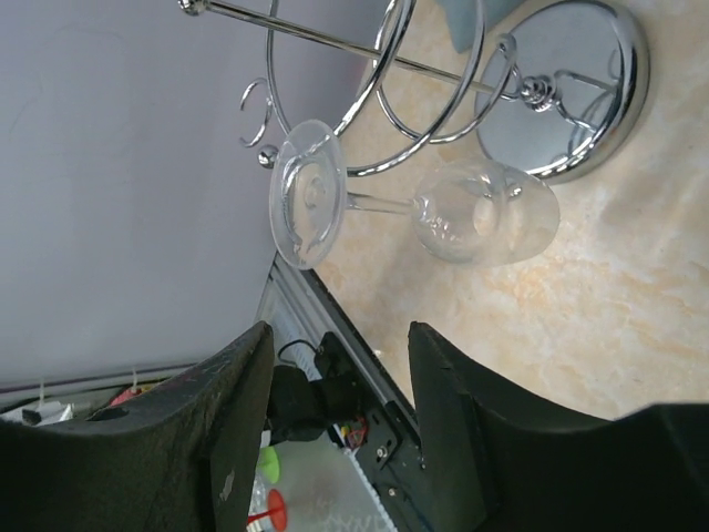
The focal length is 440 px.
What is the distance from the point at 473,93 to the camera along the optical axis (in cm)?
44.1

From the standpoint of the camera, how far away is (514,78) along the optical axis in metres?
0.359

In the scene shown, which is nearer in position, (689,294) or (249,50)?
(689,294)

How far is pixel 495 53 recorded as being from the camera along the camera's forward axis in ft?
1.317

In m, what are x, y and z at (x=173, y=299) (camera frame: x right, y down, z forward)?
(-0.310, 0.052, 0.741)

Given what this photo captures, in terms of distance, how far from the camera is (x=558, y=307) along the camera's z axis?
37.3 cm

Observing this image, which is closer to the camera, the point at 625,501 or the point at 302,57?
the point at 625,501

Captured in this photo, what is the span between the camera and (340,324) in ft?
2.089

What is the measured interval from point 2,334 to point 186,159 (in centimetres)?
37.3

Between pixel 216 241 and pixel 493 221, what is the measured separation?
0.558 m

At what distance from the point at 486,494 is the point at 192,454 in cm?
4.7

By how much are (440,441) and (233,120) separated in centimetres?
58.9

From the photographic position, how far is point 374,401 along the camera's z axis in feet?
1.859

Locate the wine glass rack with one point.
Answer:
(565,93)

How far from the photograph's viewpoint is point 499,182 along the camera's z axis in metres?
0.245

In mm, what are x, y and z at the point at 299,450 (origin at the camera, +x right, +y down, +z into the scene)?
(-94, 311, 743)

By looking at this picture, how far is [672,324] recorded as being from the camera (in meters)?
0.305
